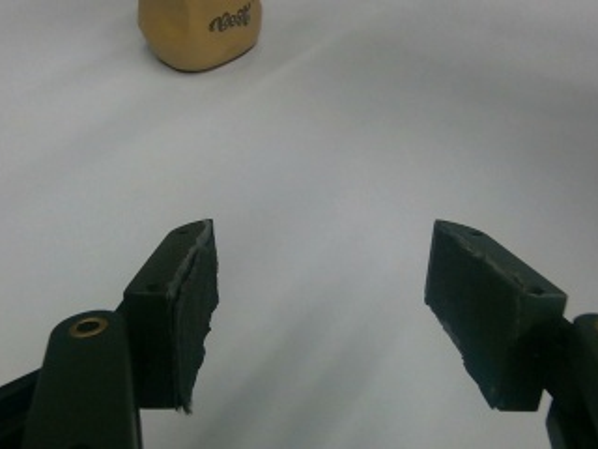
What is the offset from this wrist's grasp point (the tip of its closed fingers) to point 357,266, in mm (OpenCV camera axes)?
(24, 14, 98)

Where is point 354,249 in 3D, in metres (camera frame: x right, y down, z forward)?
(0.029, 0.013, 0.217)

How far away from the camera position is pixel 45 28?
29.5 cm

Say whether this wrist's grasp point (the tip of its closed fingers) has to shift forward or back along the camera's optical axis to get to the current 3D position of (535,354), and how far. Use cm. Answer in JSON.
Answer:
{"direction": "back", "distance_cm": 4.0}

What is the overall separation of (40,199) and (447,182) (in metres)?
0.234

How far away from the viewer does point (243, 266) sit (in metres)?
0.205

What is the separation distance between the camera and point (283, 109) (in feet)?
0.895

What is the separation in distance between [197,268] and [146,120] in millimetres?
200

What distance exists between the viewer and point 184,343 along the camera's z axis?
0.075m

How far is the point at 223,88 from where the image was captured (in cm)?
27.8

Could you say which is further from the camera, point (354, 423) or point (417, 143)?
point (417, 143)

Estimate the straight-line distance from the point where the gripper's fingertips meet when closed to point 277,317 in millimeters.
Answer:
88

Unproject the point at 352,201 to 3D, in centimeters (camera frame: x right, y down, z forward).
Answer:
(3.1, -1.3, 23.5)

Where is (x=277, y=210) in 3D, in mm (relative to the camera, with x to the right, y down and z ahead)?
(-12, -8, 227)

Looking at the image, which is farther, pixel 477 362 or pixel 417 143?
pixel 417 143

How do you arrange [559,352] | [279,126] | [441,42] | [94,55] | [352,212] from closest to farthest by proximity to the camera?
[559,352] → [352,212] → [279,126] → [94,55] → [441,42]

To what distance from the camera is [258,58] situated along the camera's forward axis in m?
0.300

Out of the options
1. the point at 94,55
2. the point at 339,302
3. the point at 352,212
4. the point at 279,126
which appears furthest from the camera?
the point at 94,55

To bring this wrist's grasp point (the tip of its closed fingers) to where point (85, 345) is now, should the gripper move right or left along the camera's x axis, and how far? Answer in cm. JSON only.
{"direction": "left", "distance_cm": 4.0}

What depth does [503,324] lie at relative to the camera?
0.076 m

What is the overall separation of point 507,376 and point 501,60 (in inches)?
12.90

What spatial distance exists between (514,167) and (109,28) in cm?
30.7

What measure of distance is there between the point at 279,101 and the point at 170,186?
0.098 m

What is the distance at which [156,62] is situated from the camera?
0.940 ft

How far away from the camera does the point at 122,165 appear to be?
0.763ft

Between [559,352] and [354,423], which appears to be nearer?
[559,352]

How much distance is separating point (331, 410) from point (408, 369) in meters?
0.040
